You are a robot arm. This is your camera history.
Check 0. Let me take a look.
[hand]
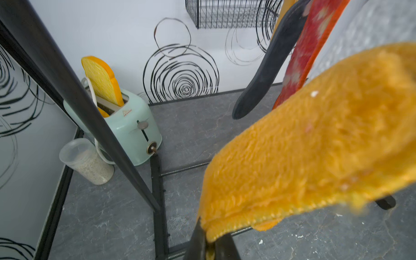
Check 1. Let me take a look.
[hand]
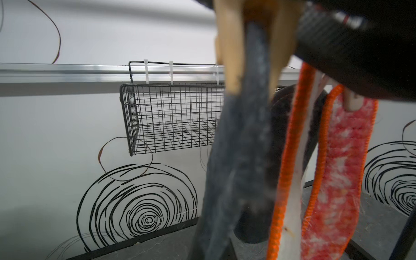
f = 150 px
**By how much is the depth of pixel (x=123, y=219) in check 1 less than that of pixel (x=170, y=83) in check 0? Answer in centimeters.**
21.7

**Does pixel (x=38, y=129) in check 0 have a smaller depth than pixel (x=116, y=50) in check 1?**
Nope.

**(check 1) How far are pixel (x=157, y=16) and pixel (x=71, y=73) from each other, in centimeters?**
19.3

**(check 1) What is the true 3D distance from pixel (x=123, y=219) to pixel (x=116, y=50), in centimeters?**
40.2

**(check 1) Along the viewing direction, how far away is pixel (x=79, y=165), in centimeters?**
36.1

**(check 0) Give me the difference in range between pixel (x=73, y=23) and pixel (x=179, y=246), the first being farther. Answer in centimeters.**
9.0

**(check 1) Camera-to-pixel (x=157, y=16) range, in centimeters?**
32.5

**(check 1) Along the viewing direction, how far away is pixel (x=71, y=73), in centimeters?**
28.5

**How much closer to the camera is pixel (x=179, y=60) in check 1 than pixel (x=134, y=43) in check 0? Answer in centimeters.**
15.0

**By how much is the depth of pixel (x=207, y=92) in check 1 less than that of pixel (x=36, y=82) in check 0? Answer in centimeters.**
8.5

